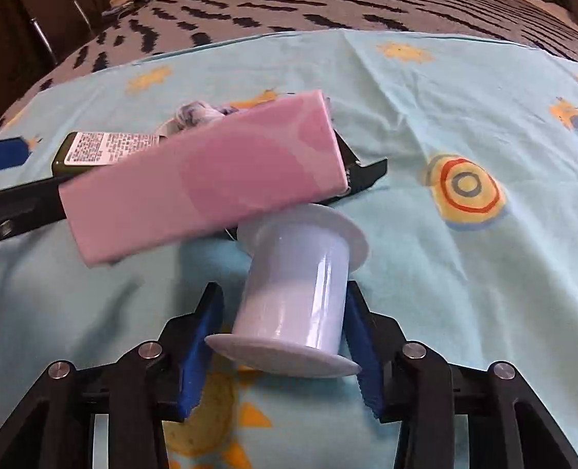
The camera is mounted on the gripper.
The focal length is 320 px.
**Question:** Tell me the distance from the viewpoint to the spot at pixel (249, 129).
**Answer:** Approx. 6.4 cm.

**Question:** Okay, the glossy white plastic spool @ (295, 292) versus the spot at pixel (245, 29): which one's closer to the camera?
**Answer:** The glossy white plastic spool @ (295, 292).

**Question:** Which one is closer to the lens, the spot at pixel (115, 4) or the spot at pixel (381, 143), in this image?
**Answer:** The spot at pixel (381, 143).

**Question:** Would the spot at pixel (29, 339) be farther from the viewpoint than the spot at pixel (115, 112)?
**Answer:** No.

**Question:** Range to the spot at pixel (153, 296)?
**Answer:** Approx. 13.7 cm.

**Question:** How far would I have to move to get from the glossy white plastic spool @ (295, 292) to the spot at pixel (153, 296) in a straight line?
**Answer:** Approx. 8.1 cm.

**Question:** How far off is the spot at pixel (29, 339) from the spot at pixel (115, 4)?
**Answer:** Approx. 196.9 cm.

